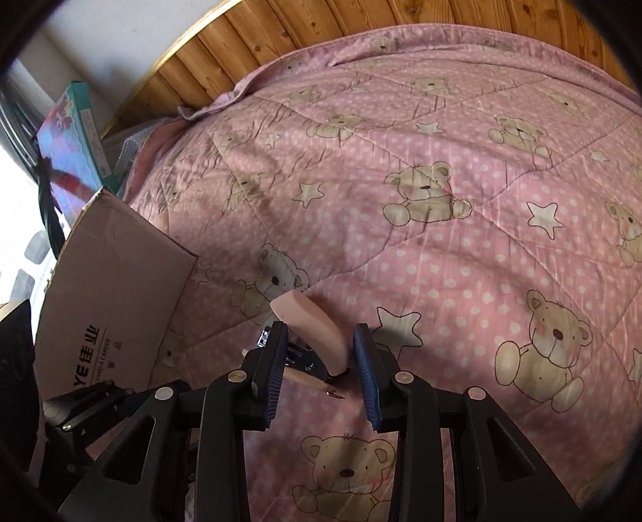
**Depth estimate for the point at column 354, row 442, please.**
0.10 m

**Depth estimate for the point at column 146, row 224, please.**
0.17 m

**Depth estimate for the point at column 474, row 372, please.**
0.09 m

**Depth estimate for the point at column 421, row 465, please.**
0.04 m

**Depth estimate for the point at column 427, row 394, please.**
0.07 m

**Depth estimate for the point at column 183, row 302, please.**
0.21 m

